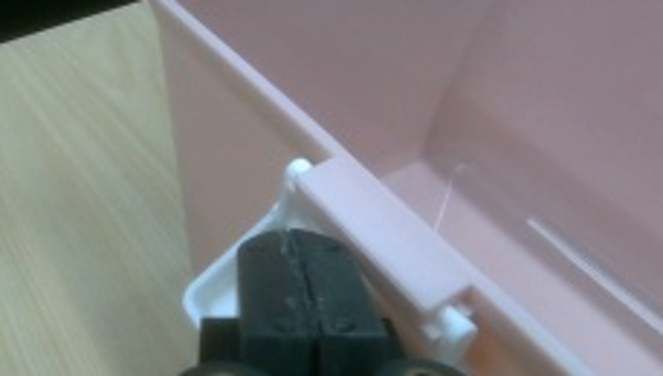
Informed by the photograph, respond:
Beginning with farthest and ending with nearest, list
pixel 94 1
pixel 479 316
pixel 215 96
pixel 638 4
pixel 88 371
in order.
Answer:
1. pixel 94 1
2. pixel 638 4
3. pixel 88 371
4. pixel 215 96
5. pixel 479 316

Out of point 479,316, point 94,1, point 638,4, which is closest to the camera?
point 479,316

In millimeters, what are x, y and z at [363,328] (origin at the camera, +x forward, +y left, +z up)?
(74, -4, -17)

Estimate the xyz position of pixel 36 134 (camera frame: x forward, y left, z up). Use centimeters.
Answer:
(29.3, 14.5, 2.7)

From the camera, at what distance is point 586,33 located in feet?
0.80

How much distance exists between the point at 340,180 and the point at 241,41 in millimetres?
119

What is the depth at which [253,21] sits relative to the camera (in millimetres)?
197

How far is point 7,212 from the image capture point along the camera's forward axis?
25.7cm

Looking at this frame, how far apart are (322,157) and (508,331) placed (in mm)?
34

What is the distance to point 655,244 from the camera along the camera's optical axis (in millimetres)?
253

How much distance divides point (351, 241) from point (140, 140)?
0.775 ft

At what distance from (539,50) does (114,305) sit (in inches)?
7.46

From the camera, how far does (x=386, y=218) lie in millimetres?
91

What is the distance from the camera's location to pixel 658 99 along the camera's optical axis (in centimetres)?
23.4

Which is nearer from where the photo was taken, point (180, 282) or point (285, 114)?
point (285, 114)

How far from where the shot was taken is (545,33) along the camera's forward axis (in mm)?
255

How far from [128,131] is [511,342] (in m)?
0.26

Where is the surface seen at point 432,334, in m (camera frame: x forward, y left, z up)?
(0.077, -0.012, -0.018)

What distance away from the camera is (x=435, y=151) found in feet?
0.99

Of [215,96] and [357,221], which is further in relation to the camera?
[215,96]

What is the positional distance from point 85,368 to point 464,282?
0.18 m

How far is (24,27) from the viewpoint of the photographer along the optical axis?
398 mm

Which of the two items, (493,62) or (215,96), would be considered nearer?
(215,96)
